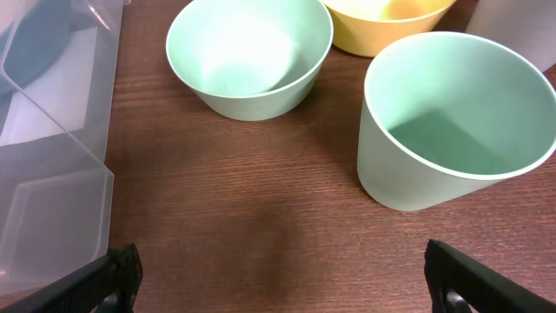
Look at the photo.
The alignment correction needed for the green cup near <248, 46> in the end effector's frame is 1.0 in to the left and 2.2 in up.
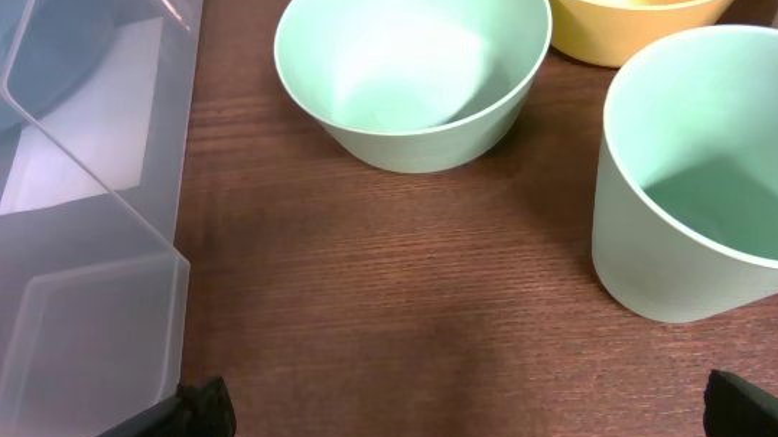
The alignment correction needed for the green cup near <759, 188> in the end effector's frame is 4.2 in to the right and 0.6 in up.
